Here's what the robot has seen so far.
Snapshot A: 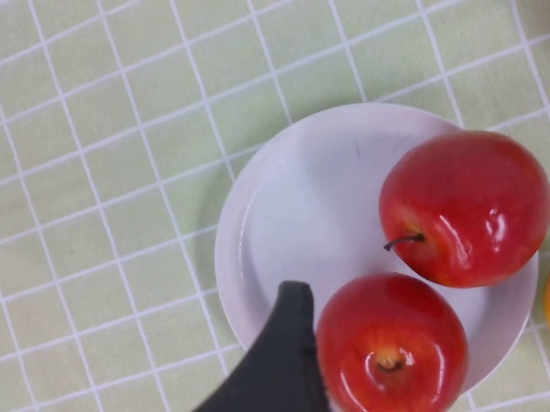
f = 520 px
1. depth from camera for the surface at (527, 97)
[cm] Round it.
30 cm
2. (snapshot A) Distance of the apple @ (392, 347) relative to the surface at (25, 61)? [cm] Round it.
31 cm
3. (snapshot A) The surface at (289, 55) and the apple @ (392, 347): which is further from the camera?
the surface at (289, 55)
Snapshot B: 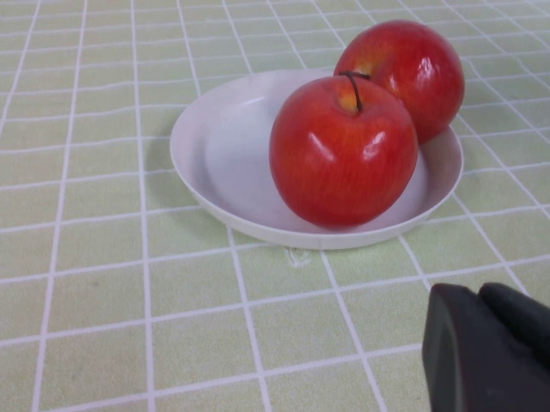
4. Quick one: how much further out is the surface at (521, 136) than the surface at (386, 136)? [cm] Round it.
12 cm
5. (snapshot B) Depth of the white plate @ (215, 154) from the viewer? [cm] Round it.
35 cm
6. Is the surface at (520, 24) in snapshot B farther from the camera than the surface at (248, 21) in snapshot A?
yes
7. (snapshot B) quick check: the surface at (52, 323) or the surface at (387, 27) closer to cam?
the surface at (52, 323)
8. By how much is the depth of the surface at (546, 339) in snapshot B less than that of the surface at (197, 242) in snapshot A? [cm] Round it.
26 cm
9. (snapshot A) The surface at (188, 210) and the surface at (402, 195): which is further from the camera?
the surface at (188, 210)
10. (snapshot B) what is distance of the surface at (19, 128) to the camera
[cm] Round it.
38 cm
